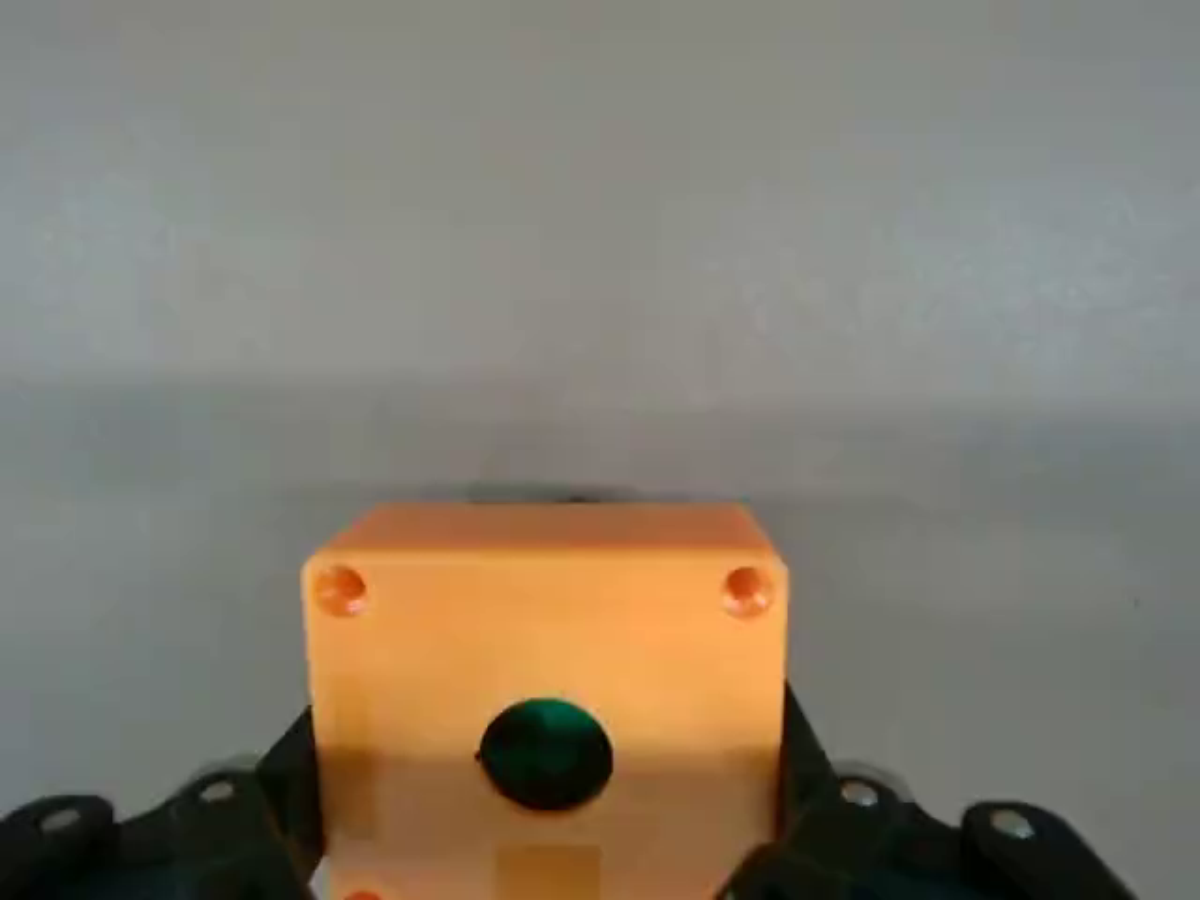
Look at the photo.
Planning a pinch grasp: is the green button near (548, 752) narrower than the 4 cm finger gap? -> Yes.
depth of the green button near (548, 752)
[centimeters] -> 12.2
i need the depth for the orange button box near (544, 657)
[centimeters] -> 11.9
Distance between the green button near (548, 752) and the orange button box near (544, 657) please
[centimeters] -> 1.8
